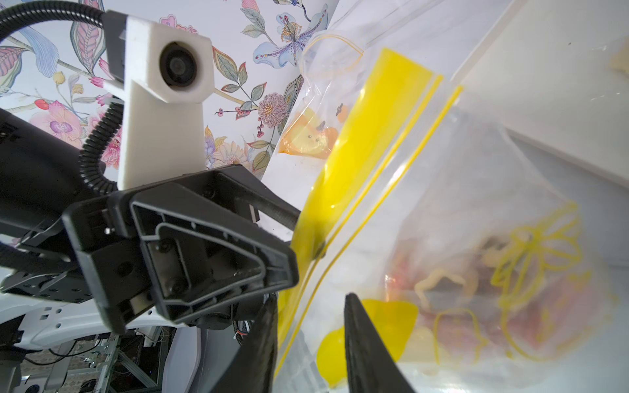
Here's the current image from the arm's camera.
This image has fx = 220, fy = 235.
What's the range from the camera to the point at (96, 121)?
Estimated at 467 millimeters.

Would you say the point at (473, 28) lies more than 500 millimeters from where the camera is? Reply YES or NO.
NO

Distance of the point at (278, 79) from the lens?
605 millimeters.

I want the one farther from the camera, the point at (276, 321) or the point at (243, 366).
Looks like the point at (276, 321).

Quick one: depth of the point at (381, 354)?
It's roughly 65 millimeters from the lens.

